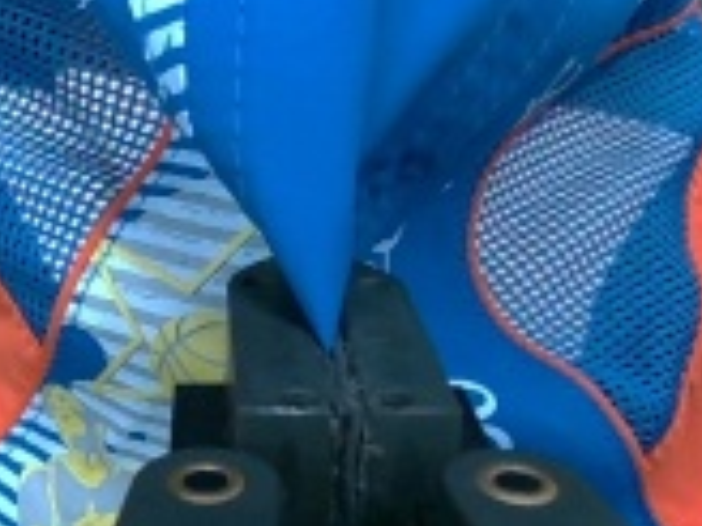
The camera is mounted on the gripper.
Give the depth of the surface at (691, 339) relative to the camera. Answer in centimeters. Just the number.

12.7

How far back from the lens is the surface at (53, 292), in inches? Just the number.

4.7

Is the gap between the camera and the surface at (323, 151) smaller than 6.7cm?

nope

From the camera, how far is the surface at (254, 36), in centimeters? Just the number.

9.7

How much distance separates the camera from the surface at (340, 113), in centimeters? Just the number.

9.7

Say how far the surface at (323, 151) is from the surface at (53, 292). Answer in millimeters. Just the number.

46

